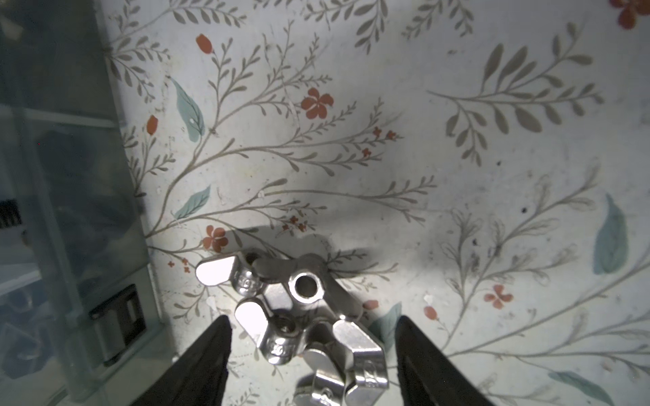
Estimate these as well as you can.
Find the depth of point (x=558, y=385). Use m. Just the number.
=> 0.116
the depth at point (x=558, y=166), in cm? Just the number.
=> 10.1
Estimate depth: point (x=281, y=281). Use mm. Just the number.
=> 110
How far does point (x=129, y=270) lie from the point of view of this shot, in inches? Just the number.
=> 4.9
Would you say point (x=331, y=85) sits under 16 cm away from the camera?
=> Yes
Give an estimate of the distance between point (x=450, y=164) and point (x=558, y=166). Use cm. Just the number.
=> 4.5
